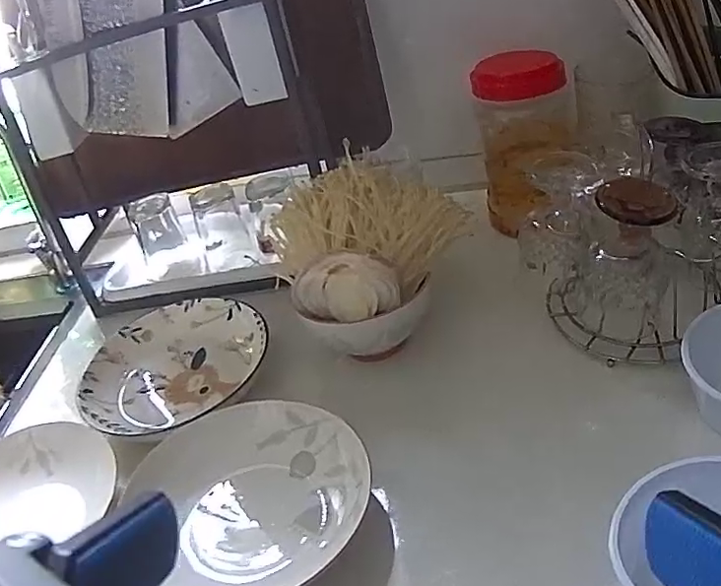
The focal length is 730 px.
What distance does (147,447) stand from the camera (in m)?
0.588

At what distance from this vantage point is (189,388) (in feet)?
2.060

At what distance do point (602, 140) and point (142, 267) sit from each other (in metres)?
0.523

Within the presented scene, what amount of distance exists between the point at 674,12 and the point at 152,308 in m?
0.600

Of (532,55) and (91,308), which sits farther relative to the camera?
(91,308)

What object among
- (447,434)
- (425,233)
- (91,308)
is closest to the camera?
(447,434)

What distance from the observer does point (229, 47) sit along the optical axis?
61.0 cm

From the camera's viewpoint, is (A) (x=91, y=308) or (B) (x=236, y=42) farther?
(A) (x=91, y=308)

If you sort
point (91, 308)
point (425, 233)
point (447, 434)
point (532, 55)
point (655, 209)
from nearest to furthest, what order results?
point (655, 209)
point (447, 434)
point (425, 233)
point (532, 55)
point (91, 308)

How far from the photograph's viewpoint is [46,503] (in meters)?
0.554

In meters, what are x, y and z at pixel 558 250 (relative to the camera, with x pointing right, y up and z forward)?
(0.153, 0.033, 0.549)

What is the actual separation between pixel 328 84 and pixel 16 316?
18.87 inches

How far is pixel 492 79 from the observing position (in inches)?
25.81

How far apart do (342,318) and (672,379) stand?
25.9cm

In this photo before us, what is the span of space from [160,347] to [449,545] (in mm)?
365

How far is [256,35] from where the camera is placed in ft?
1.960

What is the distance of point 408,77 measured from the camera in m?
0.756

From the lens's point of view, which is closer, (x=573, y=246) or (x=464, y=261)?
(x=573, y=246)

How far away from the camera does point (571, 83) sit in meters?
0.693

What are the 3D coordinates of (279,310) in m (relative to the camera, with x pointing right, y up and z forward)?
(-0.079, -0.017, 0.706)

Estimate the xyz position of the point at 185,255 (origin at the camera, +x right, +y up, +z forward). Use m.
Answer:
(-0.199, 0.043, 0.814)

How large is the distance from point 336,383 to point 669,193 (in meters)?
0.305

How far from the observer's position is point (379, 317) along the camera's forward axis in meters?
0.551
